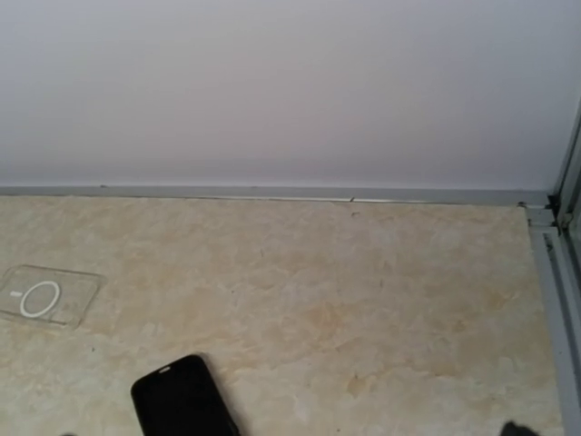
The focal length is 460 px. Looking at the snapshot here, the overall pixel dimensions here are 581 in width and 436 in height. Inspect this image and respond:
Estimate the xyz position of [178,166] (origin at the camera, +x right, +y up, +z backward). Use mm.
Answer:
(-149, 71, -630)

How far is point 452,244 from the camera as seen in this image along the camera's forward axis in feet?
1.598

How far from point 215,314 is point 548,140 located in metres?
0.422

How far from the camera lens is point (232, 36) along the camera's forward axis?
481 millimetres

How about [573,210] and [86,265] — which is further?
[86,265]

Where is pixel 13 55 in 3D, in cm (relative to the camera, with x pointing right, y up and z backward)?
(-36.3, 21.6, -54.4)

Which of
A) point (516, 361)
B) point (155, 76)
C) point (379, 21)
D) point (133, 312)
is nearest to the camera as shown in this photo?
point (516, 361)

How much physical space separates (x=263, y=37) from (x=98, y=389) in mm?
398

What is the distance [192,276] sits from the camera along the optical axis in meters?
0.509

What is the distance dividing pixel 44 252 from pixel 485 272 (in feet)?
1.778

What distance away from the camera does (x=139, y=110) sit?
0.573 m

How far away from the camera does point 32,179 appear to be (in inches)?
27.95

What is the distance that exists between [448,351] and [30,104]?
0.615 meters

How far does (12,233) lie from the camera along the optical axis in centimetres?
61.5

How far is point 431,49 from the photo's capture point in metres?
0.449

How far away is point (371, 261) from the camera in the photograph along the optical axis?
48.8cm

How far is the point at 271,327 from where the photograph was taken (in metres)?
0.447

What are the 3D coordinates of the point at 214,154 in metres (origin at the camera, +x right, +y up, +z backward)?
(-0.094, 0.083, -0.603)

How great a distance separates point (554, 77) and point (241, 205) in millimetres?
393

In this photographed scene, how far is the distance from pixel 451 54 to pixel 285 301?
0.306m

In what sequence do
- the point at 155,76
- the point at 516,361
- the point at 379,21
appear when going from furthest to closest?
1. the point at 155,76
2. the point at 379,21
3. the point at 516,361

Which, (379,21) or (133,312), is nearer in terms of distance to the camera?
(379,21)

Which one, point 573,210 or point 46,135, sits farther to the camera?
point 46,135
